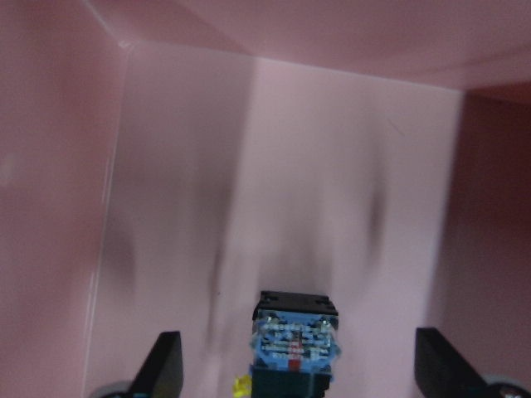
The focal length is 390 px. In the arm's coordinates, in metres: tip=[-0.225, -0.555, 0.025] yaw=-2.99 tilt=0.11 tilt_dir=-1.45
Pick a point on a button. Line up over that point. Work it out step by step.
Button: at (294, 343)
Spot straight below the gripper: (295, 338)
Gap right in the image ≈ -0.001 m
Gap up in the image ≈ 0.001 m
Image right, in the arm's axes = (cos(yaw), sin(yaw)) = (cos(-2.99), sin(-2.99)) = (-0.989, -0.151)
Image up, in the arm's axes = (-sin(yaw), cos(yaw)) = (0.151, -0.989)
Move = gap right · image right + gap up · image up = -0.001 · (-0.989, -0.151) + 0.001 · (0.151, -0.989) = (0.001, -0.001) m
New position = tip + move = (-0.225, -0.555) + (0.001, -0.001) = (-0.224, -0.556) m
Distance to move = √(0.001² + (-0.001)²) = 0.001 m
Lined up before the move (within 0.02 m)? 0.001 < 0.02, so yes
